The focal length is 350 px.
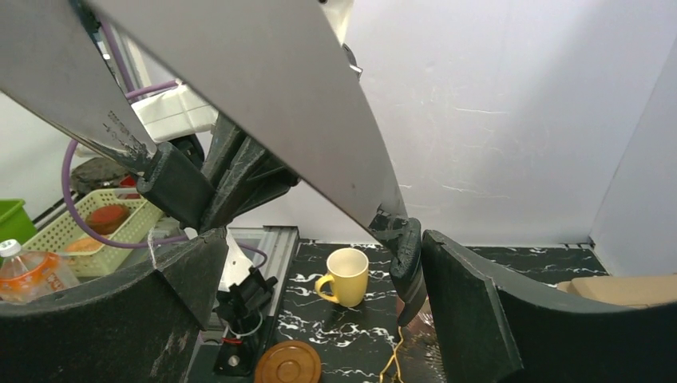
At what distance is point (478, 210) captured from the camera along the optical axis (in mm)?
848

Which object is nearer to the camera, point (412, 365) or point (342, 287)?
point (412, 365)

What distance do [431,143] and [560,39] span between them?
29.6 centimetres

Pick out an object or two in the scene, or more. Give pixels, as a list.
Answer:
- black-tipped grey bar [405,258]

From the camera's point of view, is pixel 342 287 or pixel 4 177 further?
pixel 4 177

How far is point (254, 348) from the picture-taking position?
62.6 centimetres

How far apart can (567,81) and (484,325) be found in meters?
0.753

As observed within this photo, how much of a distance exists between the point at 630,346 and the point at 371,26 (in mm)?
684

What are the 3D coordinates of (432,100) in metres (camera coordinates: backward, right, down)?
(-0.708, 0.191, -0.193)

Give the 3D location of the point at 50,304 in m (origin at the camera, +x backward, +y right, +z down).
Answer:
(-0.067, -0.056, 0.021)

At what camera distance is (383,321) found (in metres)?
0.679

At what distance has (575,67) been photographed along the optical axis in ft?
2.133

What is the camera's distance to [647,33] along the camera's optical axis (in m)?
0.610

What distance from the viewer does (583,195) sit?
80.1 centimetres

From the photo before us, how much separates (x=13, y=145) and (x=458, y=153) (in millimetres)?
2706

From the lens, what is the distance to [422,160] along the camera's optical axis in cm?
78.7

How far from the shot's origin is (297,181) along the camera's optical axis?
0.245m

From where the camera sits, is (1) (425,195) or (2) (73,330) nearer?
(2) (73,330)
